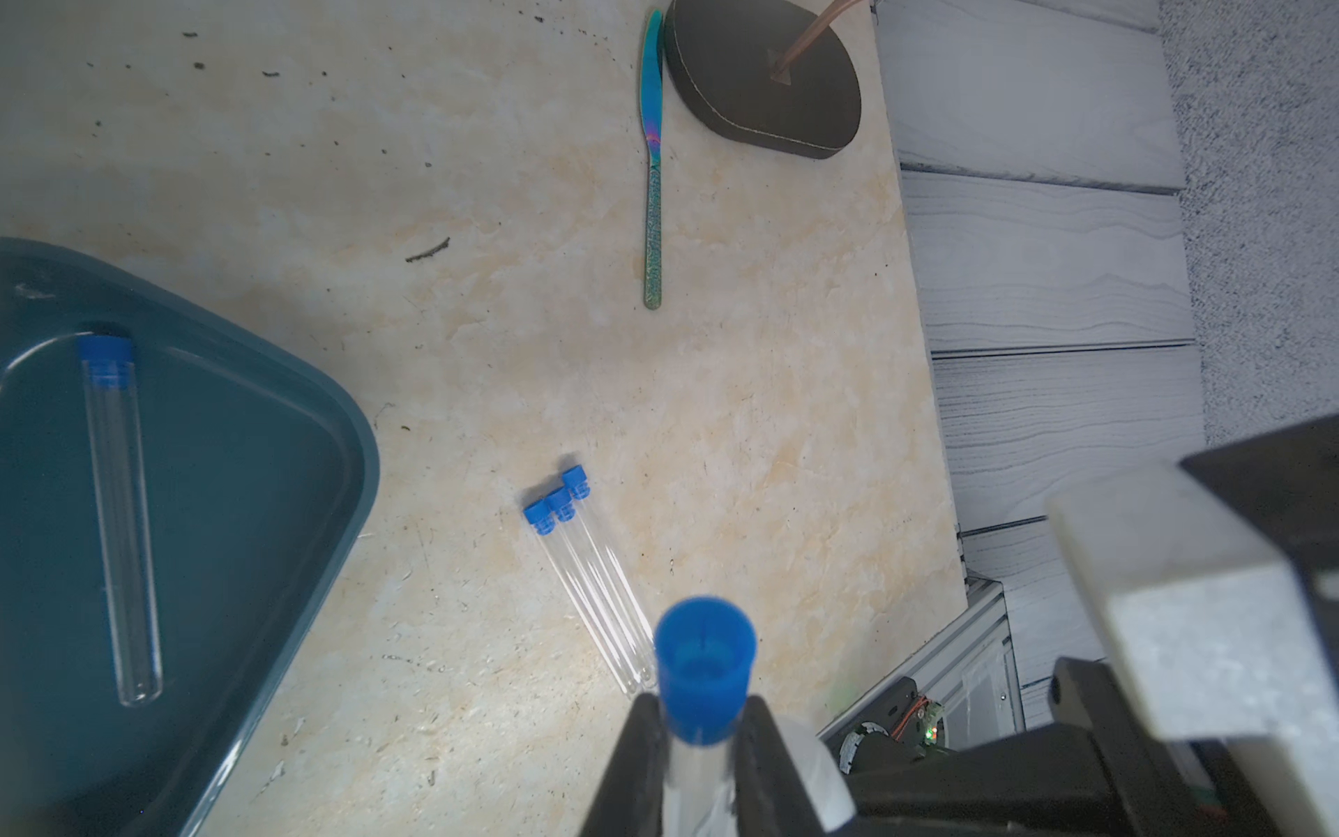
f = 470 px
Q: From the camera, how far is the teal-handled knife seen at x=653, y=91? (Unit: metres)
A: 0.372 m.
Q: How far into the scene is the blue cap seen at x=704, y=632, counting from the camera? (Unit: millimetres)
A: Maybe 76 mm.
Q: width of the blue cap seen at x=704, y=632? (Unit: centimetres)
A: I'd estimate 1.4 cm.
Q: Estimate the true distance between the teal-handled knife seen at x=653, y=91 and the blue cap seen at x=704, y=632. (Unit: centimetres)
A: I'd say 41.5 cm.
